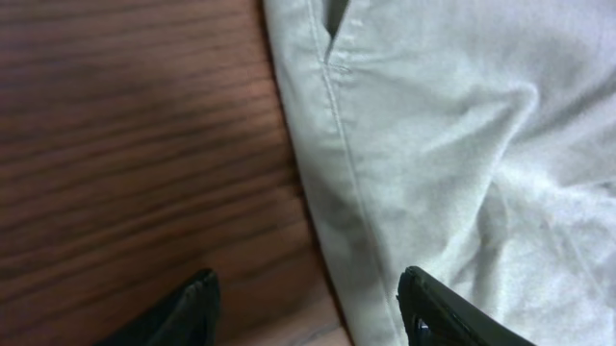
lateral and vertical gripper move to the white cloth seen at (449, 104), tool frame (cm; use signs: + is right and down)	[+6.5, -3.8]
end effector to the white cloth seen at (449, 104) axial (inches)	2.9
